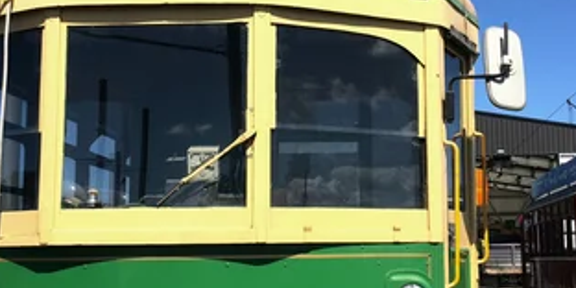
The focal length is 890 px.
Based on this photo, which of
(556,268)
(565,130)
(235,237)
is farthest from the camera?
(565,130)

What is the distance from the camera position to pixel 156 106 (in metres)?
3.57

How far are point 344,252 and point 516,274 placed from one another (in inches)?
976

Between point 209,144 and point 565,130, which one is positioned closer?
point 209,144

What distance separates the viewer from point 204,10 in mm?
3458

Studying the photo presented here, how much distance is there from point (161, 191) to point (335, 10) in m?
0.98

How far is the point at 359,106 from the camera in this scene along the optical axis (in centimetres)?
357

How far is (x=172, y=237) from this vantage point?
330cm

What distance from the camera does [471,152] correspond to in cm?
436

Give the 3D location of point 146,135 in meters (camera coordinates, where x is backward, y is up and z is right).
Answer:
(-3.60, 0.03, -0.56)

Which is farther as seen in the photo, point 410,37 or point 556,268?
point 556,268

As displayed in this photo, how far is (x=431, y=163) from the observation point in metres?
3.59

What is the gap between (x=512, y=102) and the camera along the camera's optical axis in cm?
408

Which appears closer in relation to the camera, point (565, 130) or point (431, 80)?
point (431, 80)

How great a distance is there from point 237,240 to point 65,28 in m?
1.08

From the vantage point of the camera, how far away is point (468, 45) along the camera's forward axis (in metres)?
4.09

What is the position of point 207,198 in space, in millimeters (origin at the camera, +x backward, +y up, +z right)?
(-3389, -206, -301)

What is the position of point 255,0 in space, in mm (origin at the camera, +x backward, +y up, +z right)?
(-3408, 548, -122)

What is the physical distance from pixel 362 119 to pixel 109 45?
3.41ft

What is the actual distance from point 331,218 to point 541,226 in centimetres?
1389

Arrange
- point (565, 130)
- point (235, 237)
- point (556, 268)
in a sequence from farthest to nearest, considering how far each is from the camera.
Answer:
point (565, 130) > point (556, 268) > point (235, 237)

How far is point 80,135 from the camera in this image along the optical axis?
3607 millimetres

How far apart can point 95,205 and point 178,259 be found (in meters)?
0.41
